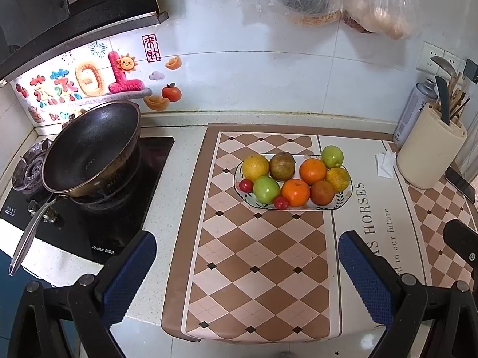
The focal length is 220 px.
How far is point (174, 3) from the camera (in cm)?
39.6
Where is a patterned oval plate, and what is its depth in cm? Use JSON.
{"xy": [340, 199], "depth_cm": 46.7}
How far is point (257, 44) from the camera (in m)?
0.481
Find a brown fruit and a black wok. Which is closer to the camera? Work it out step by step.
Brown fruit: at (322, 191), depth: about 43.7 cm
Black wok: at (95, 145), depth: about 52.8 cm
Compare the depths: 43.7 < 52.8
Closer: brown fruit
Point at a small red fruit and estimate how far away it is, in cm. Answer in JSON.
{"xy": [245, 184], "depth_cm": 47.5}
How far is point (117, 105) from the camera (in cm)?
52.3
